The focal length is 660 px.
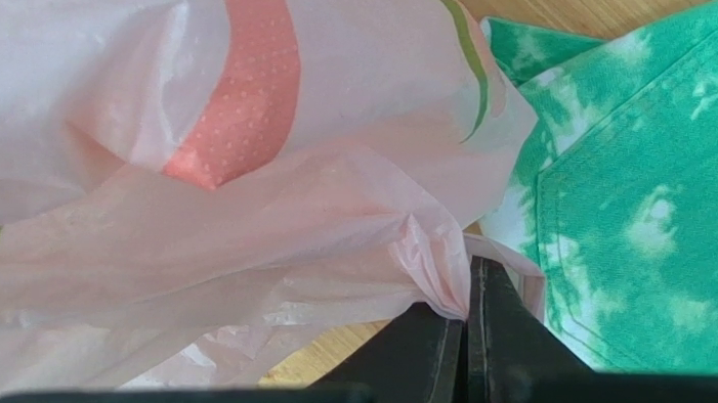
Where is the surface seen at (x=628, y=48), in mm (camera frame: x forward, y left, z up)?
(285, -123, 70)

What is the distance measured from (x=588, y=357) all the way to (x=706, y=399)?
288 millimetres

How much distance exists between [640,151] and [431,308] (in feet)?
0.718

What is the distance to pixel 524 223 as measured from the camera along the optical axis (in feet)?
0.973

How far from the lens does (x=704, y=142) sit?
0.939ft

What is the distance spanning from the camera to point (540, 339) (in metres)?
0.092

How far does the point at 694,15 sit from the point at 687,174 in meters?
0.073

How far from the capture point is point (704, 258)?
287 mm

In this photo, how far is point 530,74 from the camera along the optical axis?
310 mm

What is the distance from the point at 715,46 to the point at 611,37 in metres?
0.049

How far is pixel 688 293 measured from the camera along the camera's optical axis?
289 millimetres

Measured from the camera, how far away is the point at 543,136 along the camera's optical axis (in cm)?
28.9

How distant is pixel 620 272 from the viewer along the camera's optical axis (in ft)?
0.961

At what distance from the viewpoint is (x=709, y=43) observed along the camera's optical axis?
0.282 metres

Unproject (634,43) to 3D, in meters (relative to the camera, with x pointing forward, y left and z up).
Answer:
(0.285, -0.126, 0.073)

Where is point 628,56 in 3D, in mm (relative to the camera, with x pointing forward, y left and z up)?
(285, -123, 66)
